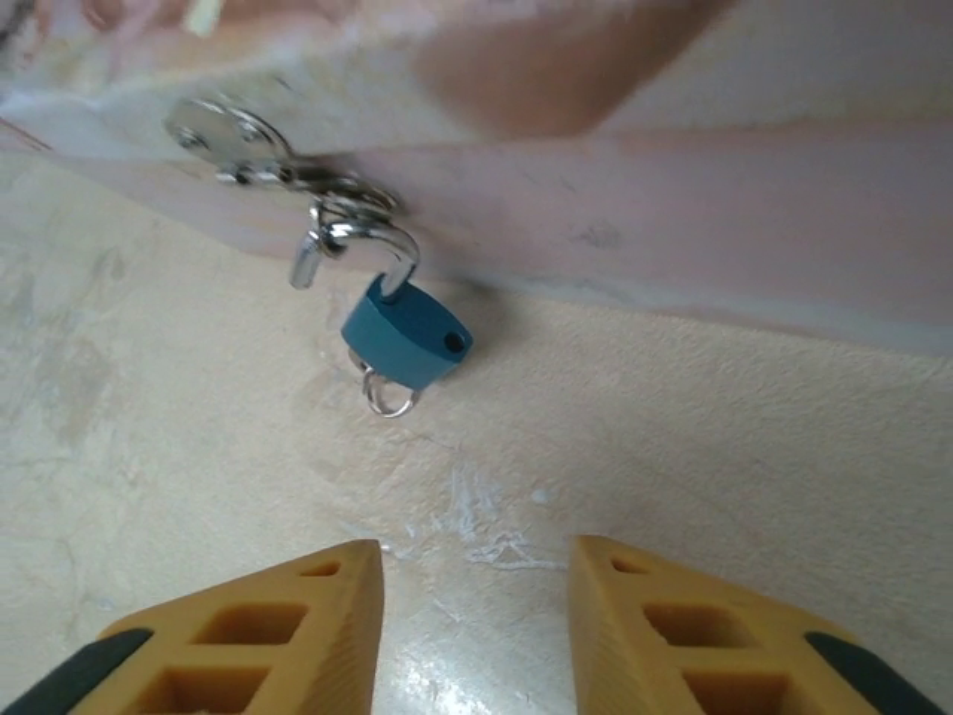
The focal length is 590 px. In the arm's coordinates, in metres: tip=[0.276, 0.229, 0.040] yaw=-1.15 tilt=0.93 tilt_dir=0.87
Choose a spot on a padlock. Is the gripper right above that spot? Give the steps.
Padlock: at (405, 335)
Where the gripper would land: (554, 564)
Gap right in the image ~ -0.018 m
Gap up in the image ~ 0.044 m
Image right, in the arm's axes = (cos(yaw), sin(yaw)) = (cos(-1.15), sin(-1.15)) = (0.408, -0.913)
Image up, in the arm's axes = (-sin(yaw), cos(yaw)) = (0.913, 0.408)
Move = gap right * image right + gap up * image up = -0.018 * (0.408, -0.913) + 0.044 * (0.913, 0.408) = (0.033, 0.034) m
New position = tip + move = (0.276, 0.229) + (0.033, 0.034) = (0.309, 0.263) m
Distance to move = sqrt(0.033**2 + 0.034**2) = 0.047 m
Lined up (within 0.02 m)? 0.047 >= 0.02, so no
